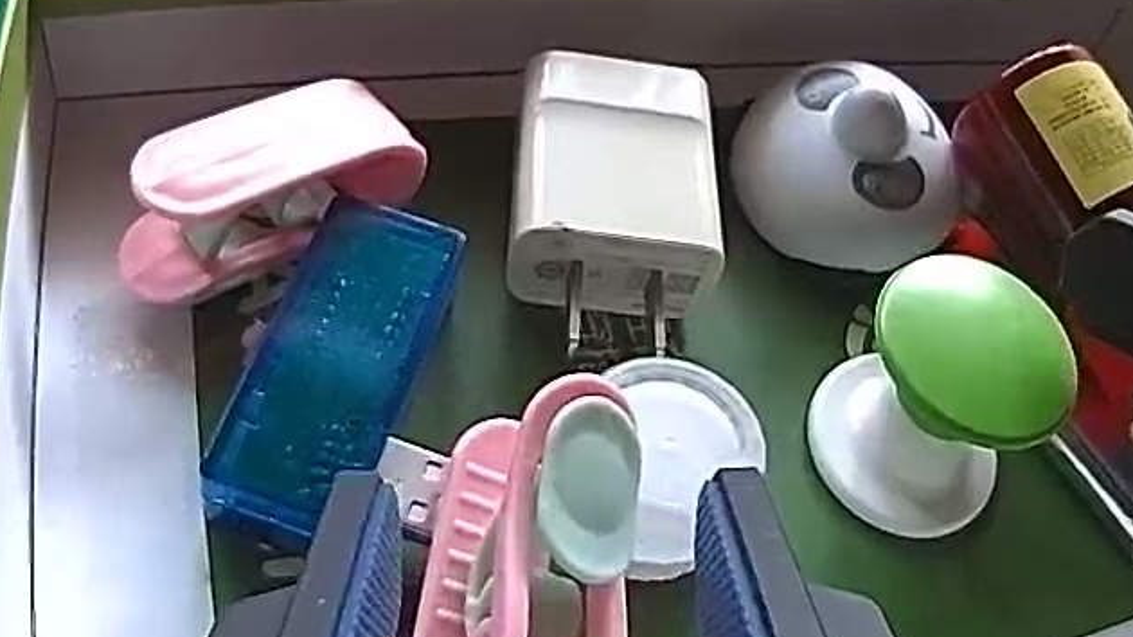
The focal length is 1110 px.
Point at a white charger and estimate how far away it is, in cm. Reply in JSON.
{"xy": [615, 184], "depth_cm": 17.5}
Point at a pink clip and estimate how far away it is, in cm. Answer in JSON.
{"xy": [227, 191], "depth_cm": 15.4}
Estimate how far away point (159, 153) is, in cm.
15.6
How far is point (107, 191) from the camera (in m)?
0.181
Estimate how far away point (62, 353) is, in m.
0.160
